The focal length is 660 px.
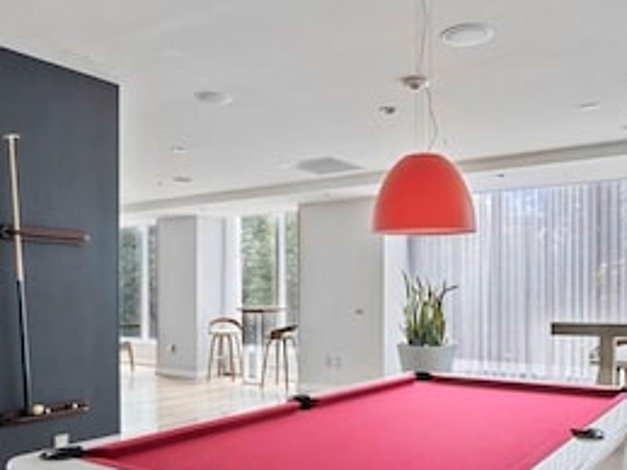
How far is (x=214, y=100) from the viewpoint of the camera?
4.41m

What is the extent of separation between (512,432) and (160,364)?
8.32 meters

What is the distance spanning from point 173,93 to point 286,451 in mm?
2943

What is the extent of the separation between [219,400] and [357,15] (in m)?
5.35

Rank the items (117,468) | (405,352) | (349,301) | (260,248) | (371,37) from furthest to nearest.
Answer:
(260,248) > (349,301) > (405,352) > (371,37) > (117,468)

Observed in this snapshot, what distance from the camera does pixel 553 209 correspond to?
6856 mm

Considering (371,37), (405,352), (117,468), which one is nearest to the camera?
(117,468)

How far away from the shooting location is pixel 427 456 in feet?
6.00

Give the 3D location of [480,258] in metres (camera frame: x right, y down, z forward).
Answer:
(1.89, 0.28, 7.30)

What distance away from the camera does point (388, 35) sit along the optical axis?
128 inches

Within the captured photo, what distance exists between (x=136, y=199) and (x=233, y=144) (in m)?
3.84

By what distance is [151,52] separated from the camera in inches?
140

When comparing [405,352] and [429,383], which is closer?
[429,383]

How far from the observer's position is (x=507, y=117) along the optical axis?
4.64 meters

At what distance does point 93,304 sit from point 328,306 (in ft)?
14.7

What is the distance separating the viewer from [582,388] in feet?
9.73

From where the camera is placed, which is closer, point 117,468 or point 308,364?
point 117,468

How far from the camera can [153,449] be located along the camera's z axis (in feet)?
6.25

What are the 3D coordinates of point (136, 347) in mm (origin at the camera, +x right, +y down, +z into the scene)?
(-2851, 1868, 10737)

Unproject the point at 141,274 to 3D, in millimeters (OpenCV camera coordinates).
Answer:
(-2752, 690, 10816)

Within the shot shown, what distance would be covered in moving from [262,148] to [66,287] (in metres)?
2.57

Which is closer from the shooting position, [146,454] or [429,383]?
[146,454]

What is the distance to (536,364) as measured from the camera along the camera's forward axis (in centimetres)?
674
